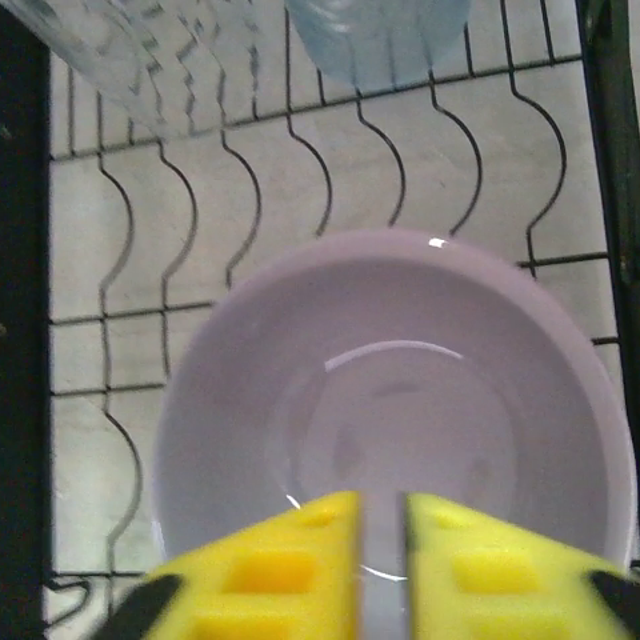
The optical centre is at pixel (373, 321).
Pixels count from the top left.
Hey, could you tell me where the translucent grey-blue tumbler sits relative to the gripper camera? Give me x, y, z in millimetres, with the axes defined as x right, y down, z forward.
(1, -125, 236)
